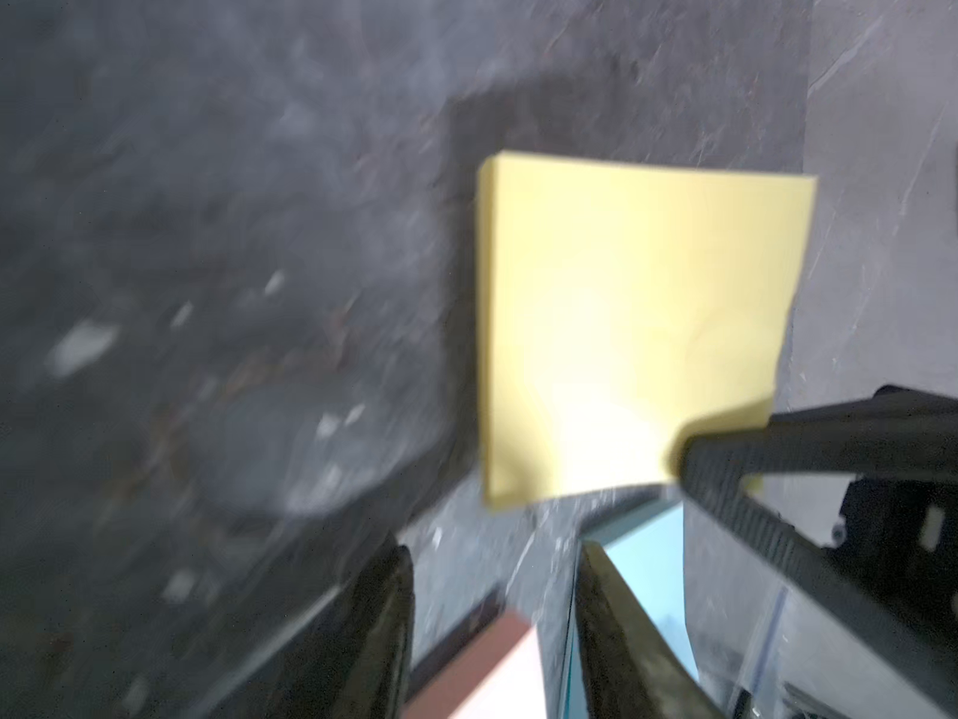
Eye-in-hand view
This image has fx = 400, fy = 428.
**What is the depth value of the curled yellow page at (636, 280) in cm?**
8.9 centimeters

**I need to center on the curled yellow page at (636, 280). Shift left or right?**
Right

